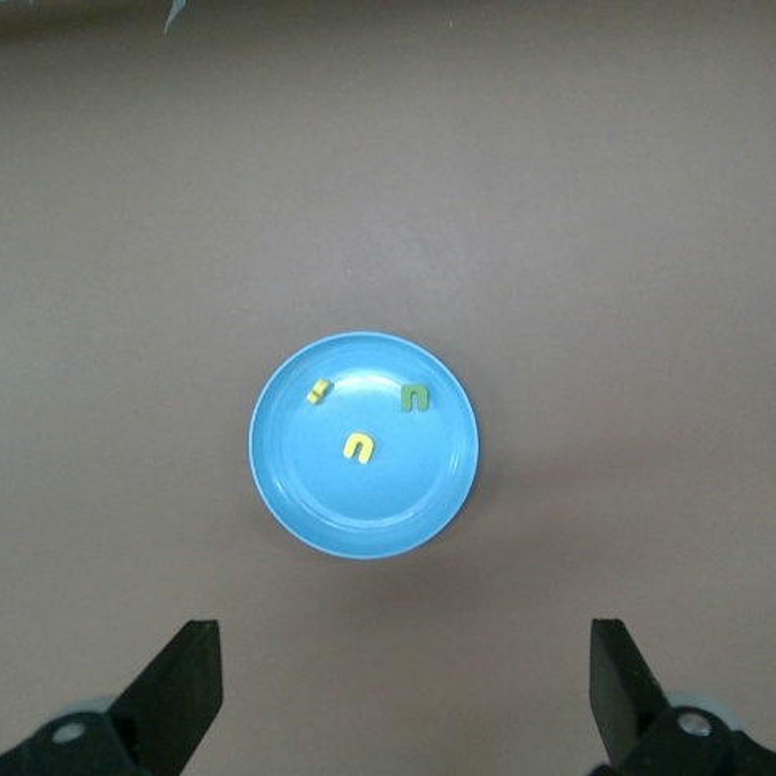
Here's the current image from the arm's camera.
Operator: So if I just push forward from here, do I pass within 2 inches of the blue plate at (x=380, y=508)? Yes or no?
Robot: No.
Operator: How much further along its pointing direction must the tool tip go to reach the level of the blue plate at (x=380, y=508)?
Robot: 0.39 metres.
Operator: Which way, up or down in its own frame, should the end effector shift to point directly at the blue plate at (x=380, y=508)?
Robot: Down.
